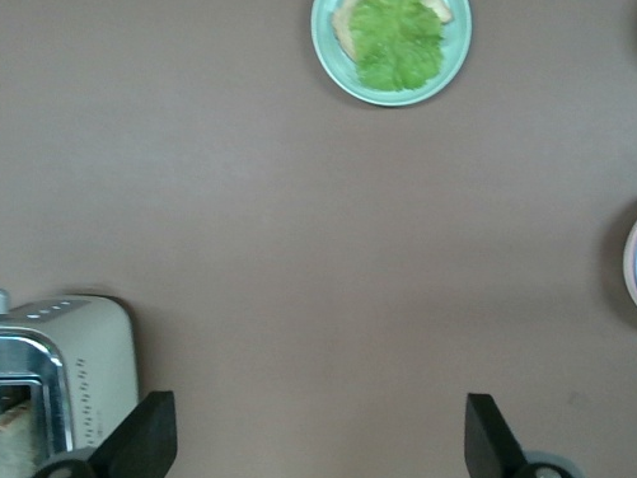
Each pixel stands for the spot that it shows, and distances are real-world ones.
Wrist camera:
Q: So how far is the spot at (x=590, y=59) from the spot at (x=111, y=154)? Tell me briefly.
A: Looks like 643 millimeters.
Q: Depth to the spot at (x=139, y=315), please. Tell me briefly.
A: Around 681 millimeters.
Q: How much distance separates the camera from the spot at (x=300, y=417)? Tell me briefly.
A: Looks like 683 millimeters.
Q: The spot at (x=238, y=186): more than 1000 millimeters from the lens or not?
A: no
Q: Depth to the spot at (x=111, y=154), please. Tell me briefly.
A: 663 millimeters.
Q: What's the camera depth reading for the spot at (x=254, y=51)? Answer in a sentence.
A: The camera is 642 millimeters from the spot at (x=254, y=51).
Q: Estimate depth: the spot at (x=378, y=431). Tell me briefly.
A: About 680 millimeters.
